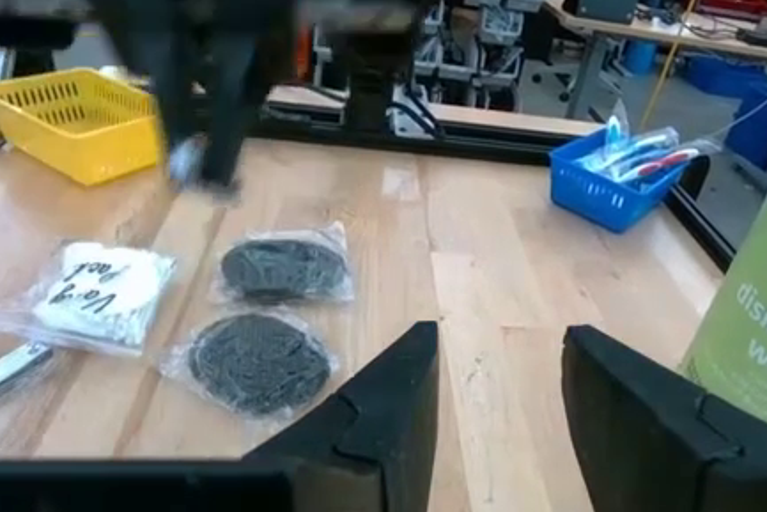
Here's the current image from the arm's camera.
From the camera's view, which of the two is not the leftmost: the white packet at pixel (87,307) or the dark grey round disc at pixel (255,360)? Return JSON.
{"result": "the dark grey round disc"}

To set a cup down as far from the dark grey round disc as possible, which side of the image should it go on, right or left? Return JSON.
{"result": "right"}

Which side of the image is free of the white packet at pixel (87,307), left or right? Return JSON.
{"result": "right"}

